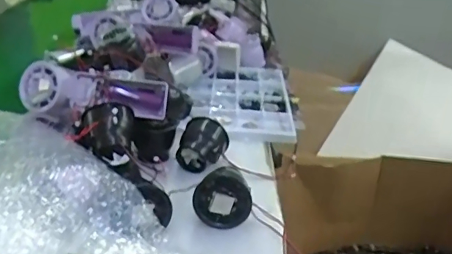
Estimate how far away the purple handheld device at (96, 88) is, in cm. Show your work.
Edge pixels: (18, 85), (165, 111)
True size ≈ 17.0 cm
Apparent size = √((165 − 18)² + (111 − 85)²) = 149 px
Focal length ≈ 470 px
Depth = focal length × true size / apparent size = 470 × 17.0 / 149 = 53.6 cm
